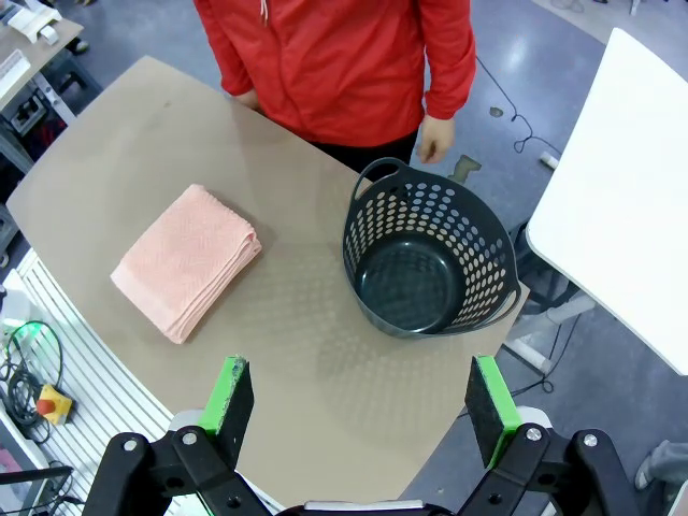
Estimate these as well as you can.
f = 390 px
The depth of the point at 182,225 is 691mm.
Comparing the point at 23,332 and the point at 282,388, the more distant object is the point at 23,332.
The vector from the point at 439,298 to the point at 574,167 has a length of 509mm.
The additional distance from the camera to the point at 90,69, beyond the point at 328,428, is 1492mm.
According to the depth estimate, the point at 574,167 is 821mm from the camera.
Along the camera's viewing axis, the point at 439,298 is 703mm out.
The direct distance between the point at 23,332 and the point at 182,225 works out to 628mm.
